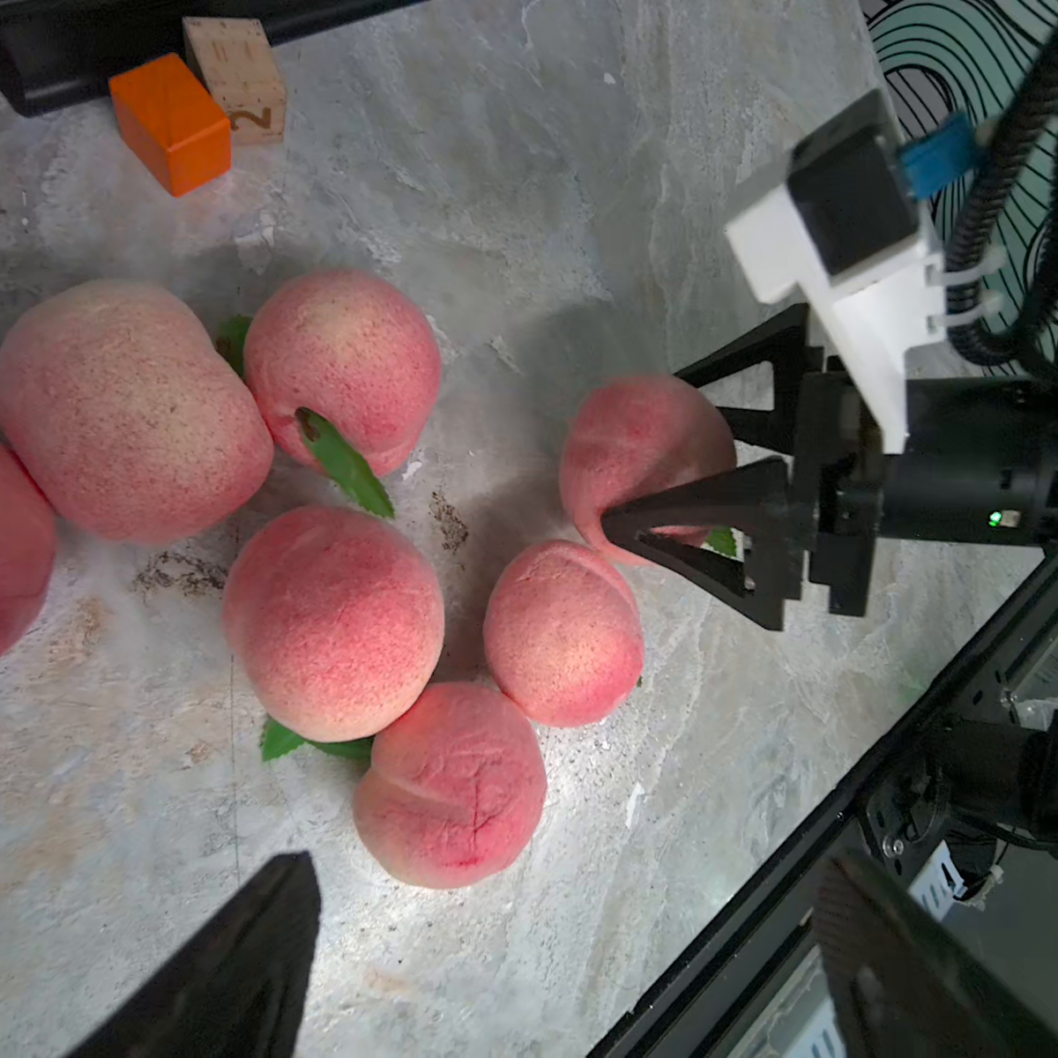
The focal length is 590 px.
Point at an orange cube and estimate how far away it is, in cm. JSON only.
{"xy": [171, 119], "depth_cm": 23.2}
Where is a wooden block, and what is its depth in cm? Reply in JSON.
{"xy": [230, 56], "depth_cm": 24.2}
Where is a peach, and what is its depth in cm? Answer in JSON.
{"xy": [453, 784], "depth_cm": 21.3}
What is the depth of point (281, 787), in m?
0.251
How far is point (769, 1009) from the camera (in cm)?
34.9
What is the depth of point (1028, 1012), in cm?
6.2
